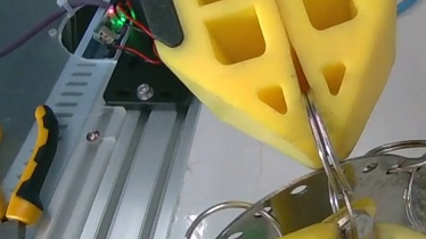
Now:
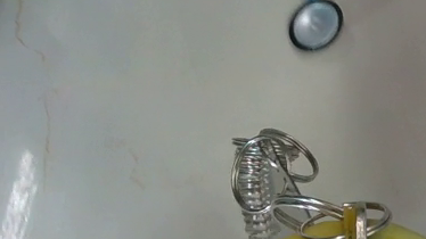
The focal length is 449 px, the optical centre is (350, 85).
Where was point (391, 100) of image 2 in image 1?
out of view
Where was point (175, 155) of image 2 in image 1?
[357, 149]
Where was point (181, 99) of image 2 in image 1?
hidden
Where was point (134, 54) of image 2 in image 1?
hidden
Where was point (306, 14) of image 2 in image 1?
out of view
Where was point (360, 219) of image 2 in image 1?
on the gripper
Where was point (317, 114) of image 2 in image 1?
out of view
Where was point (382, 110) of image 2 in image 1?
out of view
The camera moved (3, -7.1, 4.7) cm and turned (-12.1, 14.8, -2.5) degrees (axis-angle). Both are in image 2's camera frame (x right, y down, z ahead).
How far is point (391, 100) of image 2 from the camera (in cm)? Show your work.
Match in image 1: out of view, so can't triangulate
Depth ≈ 35.5 cm
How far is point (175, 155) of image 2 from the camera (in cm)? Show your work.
Match in image 1: (357, 149)
Lens distortion: small
With the camera's turn undone = (357, 149) rotated by (12.1, -14.8, 2.5) degrees = (238, 51)
Shift in y = 51 - 155 = -104 px
Pixels from centre = 51 - 85 = -34 px
Depth = (focal length × move down - pixels from centre × move ahead) / shift = (449 × (-7.1) - (-34) × 4.7) / (-104) = (-3187.9 - (-159.8)) / (-104) = -3028.1 / (-104) = 29.1 cm
